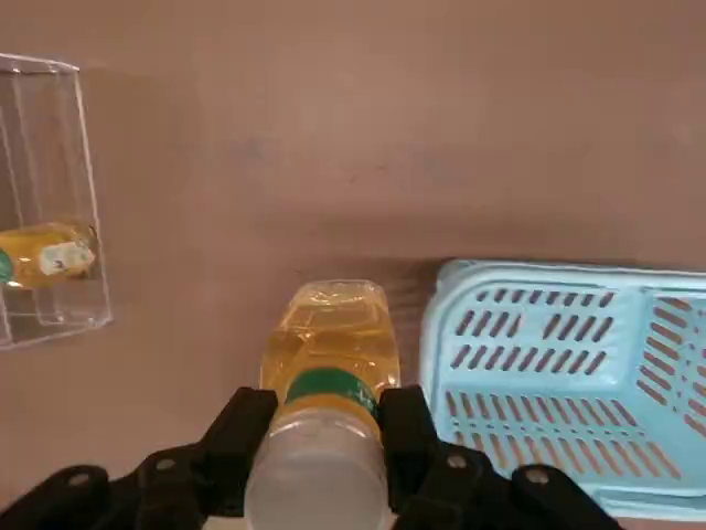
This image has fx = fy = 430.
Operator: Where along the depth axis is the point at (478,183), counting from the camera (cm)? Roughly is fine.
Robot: Roughly 50 centimetres.
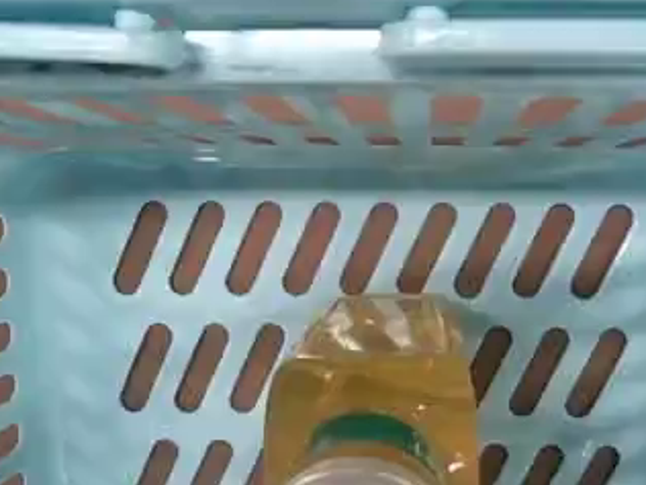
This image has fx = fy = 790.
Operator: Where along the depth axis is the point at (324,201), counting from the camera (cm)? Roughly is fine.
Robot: Roughly 30 centimetres.
